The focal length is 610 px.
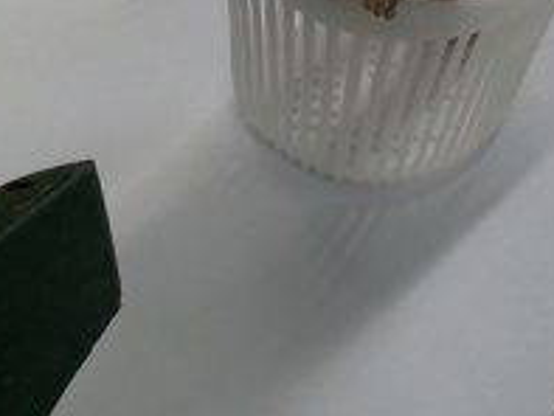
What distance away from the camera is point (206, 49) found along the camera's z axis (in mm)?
273

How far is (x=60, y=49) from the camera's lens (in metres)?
0.27

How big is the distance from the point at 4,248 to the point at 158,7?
0.775 feet

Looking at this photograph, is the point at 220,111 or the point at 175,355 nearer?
the point at 175,355

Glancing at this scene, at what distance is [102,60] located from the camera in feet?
0.88

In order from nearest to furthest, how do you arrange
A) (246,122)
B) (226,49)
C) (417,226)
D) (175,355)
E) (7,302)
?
(7,302) → (175,355) → (417,226) → (246,122) → (226,49)

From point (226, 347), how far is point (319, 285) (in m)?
0.04

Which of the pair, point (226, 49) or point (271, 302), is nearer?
point (271, 302)

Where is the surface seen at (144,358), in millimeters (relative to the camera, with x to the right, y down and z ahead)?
(-40, 47, 196)

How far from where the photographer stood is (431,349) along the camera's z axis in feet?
0.65

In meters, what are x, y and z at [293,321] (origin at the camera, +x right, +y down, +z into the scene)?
(0.006, 0.038, 0.203)

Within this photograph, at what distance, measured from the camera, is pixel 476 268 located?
8.52 inches

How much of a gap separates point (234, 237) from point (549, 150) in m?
0.14

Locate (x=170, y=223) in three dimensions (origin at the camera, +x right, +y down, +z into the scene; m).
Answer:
(-0.036, 0.006, 0.223)

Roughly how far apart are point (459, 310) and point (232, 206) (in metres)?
0.09

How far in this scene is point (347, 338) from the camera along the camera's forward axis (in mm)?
201

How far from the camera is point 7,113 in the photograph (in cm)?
24.8

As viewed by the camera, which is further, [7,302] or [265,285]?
[265,285]

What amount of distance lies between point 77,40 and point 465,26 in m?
0.17

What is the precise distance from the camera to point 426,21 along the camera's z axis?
0.518 feet

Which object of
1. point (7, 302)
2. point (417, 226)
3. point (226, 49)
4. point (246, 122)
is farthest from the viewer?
point (226, 49)

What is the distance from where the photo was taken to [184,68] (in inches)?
10.46
